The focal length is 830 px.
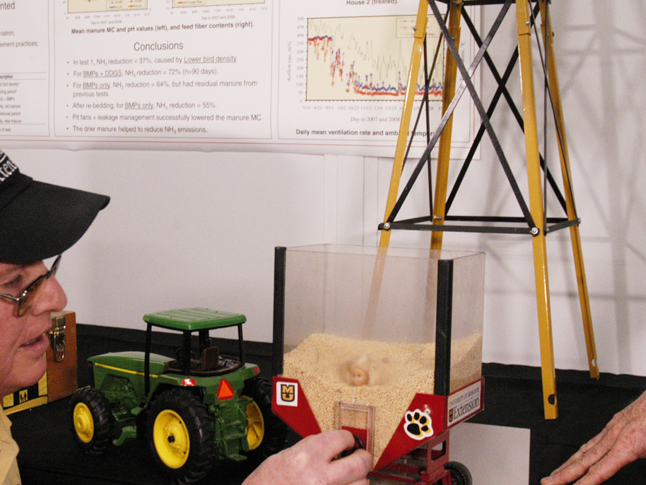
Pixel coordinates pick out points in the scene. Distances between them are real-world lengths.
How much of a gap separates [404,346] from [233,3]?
1.37 metres

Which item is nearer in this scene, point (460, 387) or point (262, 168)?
point (460, 387)

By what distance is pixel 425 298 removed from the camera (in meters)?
1.15

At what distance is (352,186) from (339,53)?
1.10 feet

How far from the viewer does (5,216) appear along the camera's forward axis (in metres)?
0.98

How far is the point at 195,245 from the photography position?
2341 mm

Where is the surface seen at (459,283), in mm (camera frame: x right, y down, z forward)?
(192, 58, 1156)

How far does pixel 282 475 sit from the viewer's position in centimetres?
97

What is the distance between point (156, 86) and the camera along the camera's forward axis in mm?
2332

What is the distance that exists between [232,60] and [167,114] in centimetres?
25

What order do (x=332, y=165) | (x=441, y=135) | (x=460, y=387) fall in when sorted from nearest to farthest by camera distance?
1. (x=460, y=387)
2. (x=441, y=135)
3. (x=332, y=165)

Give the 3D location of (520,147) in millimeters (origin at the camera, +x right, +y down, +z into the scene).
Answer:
(481, -230, 1998)

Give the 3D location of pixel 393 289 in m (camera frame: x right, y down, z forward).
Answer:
(0.10, 0.07, 1.18)

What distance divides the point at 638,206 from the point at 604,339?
1.07 ft

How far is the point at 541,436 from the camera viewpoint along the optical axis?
1.48 meters

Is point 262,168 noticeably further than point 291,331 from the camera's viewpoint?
Yes

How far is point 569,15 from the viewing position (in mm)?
1929

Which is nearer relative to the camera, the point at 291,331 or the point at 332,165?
the point at 291,331

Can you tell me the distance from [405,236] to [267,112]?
50cm

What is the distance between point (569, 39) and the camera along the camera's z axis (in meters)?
1.93

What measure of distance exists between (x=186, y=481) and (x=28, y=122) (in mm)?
1586

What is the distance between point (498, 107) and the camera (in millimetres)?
1979

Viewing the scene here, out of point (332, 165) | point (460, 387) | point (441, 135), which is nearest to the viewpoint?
point (460, 387)
